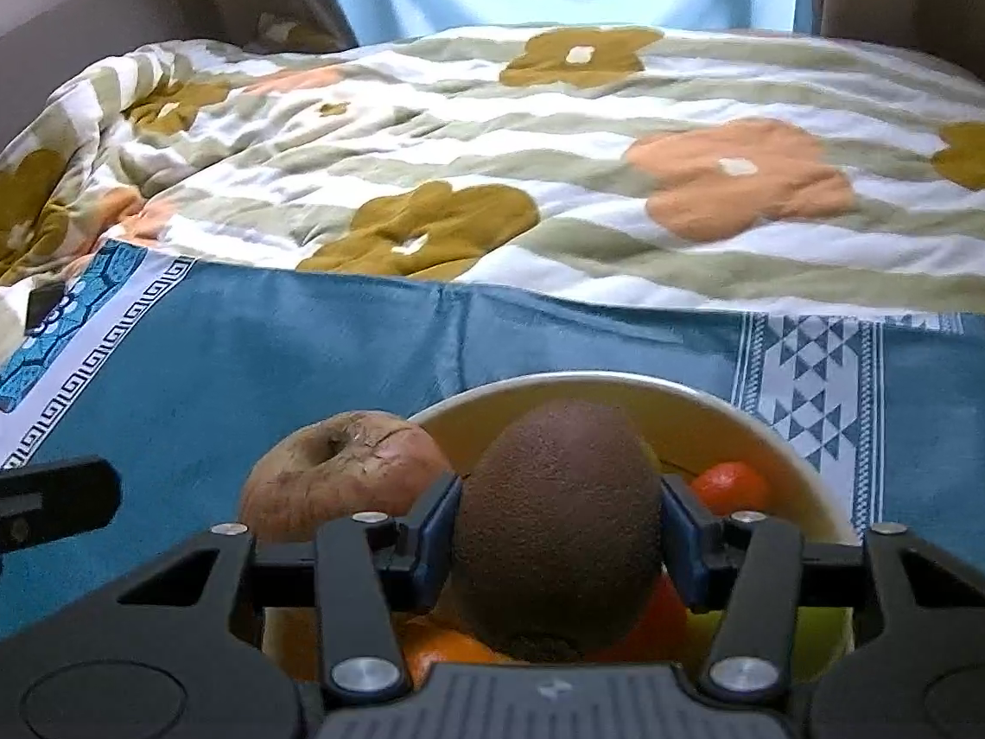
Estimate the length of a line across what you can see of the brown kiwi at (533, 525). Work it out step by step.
True size ≈ 3.8 cm
Opposite edges: (458, 513), (661, 547)
Size in pixels = sqrt((661 - 458)^2 + (547 - 513)^2) = 206 px
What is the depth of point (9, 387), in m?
0.352
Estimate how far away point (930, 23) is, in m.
1.021
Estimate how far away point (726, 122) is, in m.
0.826
